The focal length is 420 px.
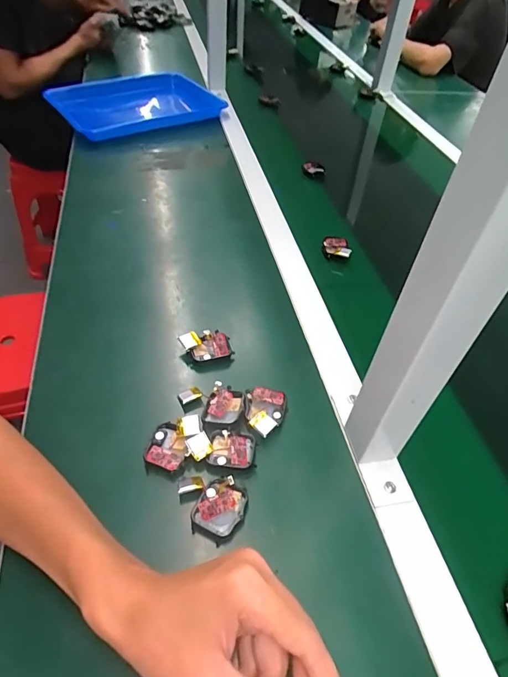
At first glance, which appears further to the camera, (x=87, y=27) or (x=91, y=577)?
(x=87, y=27)

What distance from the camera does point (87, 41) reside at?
1.089m

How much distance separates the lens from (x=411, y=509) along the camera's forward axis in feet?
1.200

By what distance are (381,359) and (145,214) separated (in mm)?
471

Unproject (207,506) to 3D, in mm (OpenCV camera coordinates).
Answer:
(-37, 136, 343)

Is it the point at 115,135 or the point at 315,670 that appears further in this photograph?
the point at 115,135

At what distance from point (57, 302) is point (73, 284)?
35 mm

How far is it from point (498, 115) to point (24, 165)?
142.9 cm

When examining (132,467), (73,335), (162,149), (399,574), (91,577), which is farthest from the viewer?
(162,149)

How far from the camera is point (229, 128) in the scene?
0.915m

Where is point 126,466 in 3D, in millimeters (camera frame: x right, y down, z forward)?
(-113, 114, 377)

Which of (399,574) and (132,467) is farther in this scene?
(132,467)

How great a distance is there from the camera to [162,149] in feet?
2.629

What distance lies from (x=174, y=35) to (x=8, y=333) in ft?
3.412

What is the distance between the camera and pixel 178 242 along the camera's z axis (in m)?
0.608

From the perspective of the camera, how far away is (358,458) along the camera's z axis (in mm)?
386

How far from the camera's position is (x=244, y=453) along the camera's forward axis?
1.245 ft

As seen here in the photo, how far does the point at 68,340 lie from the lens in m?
0.478

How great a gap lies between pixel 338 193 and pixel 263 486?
111.1cm

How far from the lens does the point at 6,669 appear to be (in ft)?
0.931

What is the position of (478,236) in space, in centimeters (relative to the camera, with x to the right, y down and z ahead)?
(11.3, -5.1, 21.2)

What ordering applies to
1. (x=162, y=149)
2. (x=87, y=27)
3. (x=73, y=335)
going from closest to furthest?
(x=73, y=335) < (x=162, y=149) < (x=87, y=27)

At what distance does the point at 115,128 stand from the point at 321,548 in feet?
2.549
